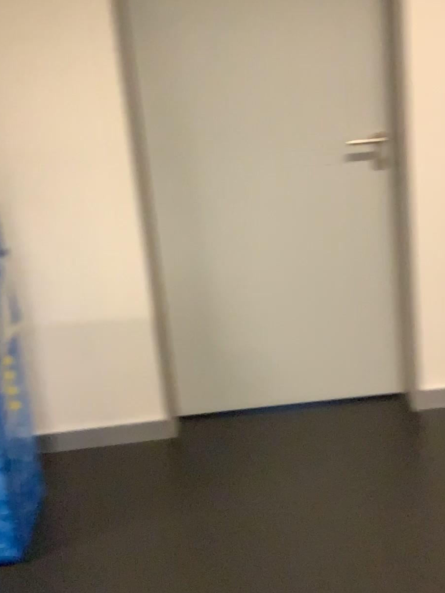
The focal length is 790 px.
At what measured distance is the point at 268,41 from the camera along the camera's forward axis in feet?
8.81

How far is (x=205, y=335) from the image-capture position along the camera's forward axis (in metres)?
3.03

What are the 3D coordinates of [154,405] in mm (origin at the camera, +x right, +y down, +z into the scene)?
(-256, 403, 2969)

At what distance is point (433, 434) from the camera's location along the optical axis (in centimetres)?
282

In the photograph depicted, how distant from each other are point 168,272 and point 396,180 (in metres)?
0.90

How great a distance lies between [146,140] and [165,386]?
91 cm

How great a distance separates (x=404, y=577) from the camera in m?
2.14

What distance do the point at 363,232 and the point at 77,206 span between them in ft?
3.45

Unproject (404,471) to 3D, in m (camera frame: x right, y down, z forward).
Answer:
(0.59, 0.57, 2.63)

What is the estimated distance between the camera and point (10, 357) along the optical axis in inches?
93.2

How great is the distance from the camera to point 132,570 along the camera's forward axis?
2.27 metres

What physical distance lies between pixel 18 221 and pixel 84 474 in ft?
2.99

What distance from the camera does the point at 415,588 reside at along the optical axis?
2.10 metres

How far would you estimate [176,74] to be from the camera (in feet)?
8.88

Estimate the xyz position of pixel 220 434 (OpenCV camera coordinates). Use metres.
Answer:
(-0.01, 0.51, 2.99)

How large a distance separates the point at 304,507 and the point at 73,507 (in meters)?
0.74

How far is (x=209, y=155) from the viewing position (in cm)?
281

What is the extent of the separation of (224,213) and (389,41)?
838 millimetres
